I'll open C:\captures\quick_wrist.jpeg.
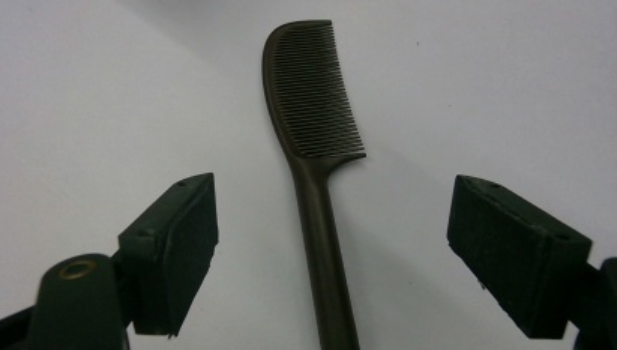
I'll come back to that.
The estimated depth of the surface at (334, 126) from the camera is 20 centimeters.
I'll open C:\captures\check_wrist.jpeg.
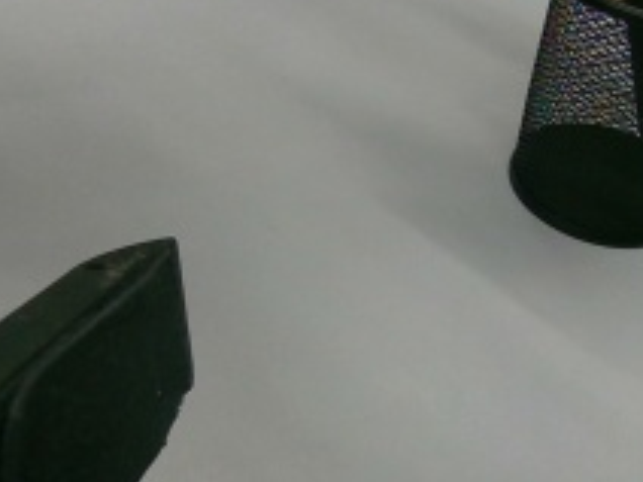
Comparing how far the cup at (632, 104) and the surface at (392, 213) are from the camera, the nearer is the cup at (632, 104).
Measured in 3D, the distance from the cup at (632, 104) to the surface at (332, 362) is 13 centimeters.
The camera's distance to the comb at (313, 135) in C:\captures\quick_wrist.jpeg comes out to 20 centimeters.
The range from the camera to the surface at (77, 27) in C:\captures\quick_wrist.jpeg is 22 centimeters.
